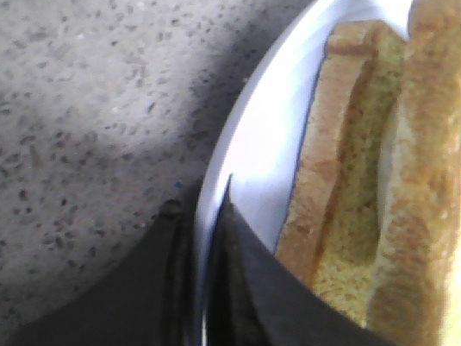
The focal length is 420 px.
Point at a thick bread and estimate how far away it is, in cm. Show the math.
Position in the image: (357, 86)
Edges: (300, 159), (375, 172)
Span in pixels = √((375 − 300)² + (172 − 159)²) = 76 px
Actual span ≈ 2.5 cm
Depth = focal length × actual span ÷ span in pixels = 420 × 2.5 ÷ 76 = 13.8 cm
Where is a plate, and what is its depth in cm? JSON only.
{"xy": [259, 141], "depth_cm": 14.1}
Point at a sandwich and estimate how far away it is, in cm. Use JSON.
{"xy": [342, 236], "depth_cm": 14.0}
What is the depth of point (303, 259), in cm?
13.9
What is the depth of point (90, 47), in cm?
12.0
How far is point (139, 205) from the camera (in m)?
0.131
